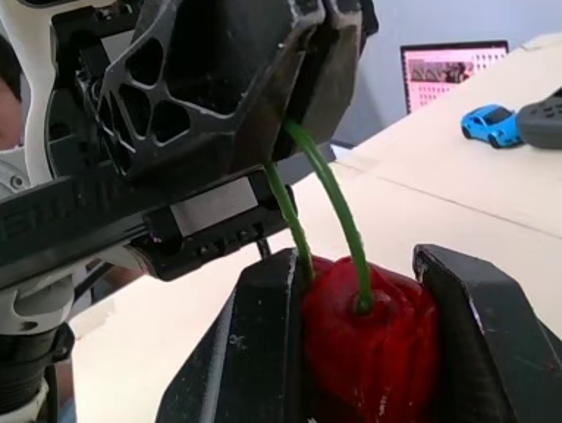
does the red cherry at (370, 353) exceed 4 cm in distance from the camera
Yes.
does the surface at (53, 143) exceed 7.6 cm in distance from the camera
Yes.
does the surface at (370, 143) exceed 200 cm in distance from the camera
No.
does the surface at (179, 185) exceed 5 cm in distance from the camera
Yes.
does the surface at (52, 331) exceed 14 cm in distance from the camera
Yes.
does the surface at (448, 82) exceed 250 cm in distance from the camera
No.
